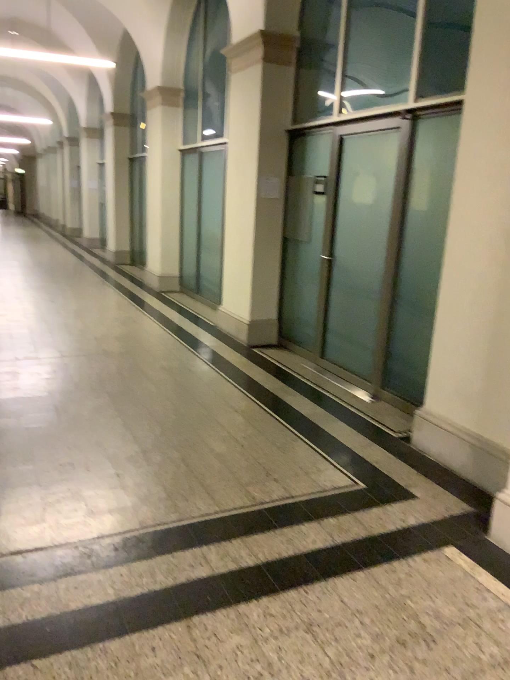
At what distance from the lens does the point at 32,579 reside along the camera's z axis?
2266 mm

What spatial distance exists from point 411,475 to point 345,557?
0.98 meters

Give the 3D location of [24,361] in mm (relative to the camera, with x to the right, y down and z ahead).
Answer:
(-2019, 252, 4988)

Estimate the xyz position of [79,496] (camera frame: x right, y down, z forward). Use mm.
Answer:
(-890, 838, 2902)

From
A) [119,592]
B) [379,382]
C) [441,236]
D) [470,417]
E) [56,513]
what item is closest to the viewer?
[119,592]

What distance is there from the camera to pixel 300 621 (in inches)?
82.5

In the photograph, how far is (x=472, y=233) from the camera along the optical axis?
316 centimetres

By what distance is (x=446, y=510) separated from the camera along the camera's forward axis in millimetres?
2898

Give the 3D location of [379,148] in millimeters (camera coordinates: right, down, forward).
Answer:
(968, -1413, 4371)

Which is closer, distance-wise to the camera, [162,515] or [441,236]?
[162,515]

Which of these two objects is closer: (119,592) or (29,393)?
(119,592)

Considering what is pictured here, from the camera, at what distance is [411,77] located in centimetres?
384

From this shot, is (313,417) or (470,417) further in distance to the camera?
(313,417)

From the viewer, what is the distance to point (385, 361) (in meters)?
4.49

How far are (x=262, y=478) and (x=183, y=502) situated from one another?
0.50 meters

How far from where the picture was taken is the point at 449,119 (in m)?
3.73

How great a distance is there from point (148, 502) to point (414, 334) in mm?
2343

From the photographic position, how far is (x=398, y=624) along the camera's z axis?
2.10 meters

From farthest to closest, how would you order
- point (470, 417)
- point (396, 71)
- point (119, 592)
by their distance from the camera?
point (396, 71) → point (470, 417) → point (119, 592)

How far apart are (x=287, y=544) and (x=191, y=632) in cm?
66

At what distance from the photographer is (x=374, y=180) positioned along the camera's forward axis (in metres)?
4.46

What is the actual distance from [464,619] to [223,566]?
964mm

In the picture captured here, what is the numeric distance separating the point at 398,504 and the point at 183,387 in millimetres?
2238
